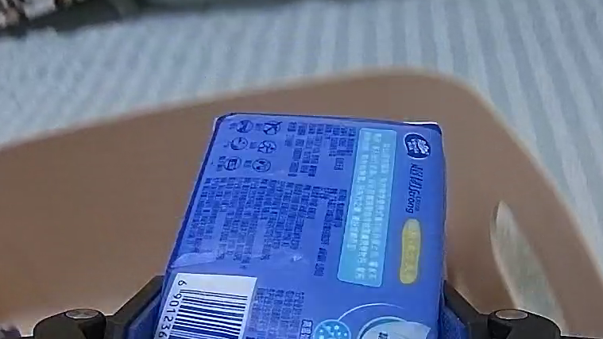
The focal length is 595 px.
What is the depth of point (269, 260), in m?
0.12
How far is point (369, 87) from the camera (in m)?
0.25
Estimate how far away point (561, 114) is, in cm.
38.1
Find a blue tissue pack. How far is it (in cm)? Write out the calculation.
Location: (310, 270)
Edges: (164, 273), (443, 296)
Size in pixels = sqrt((443 - 164)**2 + (296 - 273)**2) = 280 px
Actual size ~ 5.8 cm
Depth = focal length * actual size / size in pixels = 595 * 5.8 / 280 = 12.3 cm
